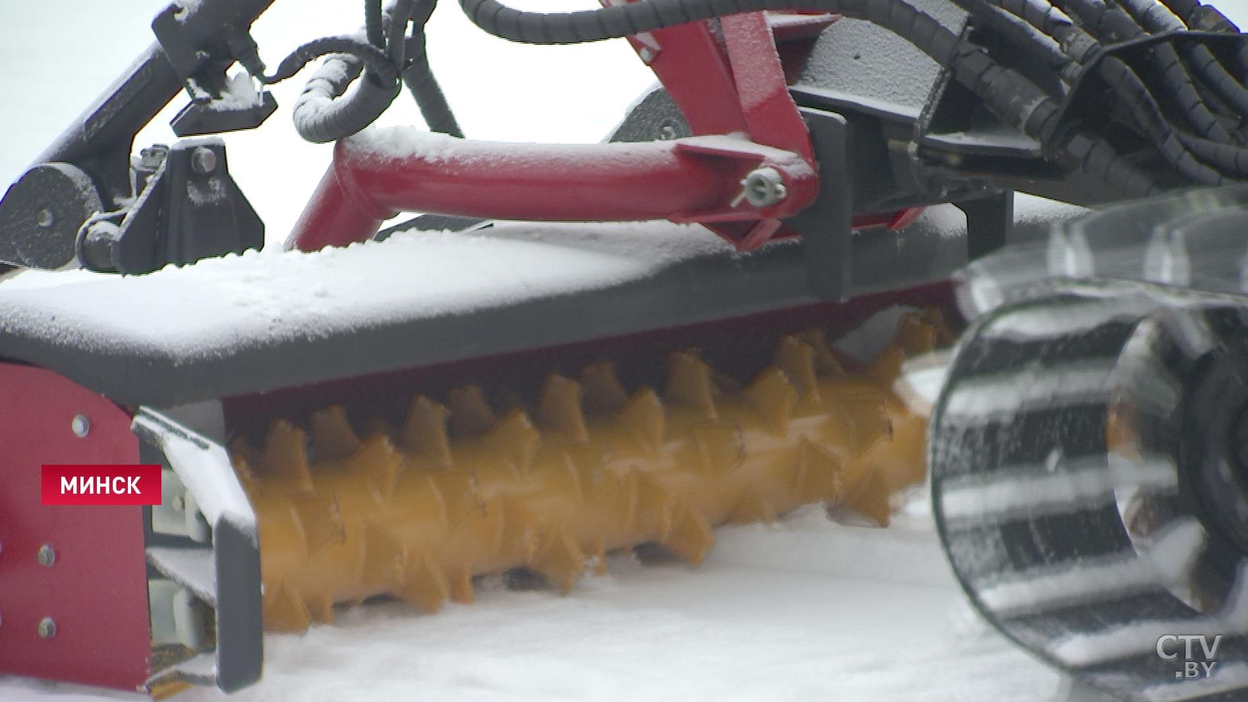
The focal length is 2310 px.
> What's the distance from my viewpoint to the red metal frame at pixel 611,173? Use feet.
13.6
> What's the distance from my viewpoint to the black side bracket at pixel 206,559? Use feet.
11.5
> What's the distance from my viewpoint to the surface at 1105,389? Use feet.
12.1
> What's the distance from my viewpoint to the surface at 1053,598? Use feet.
11.7
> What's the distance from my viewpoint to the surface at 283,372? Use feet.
11.8
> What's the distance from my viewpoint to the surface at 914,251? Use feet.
15.2
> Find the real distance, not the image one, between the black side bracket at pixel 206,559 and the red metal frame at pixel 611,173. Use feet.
3.6
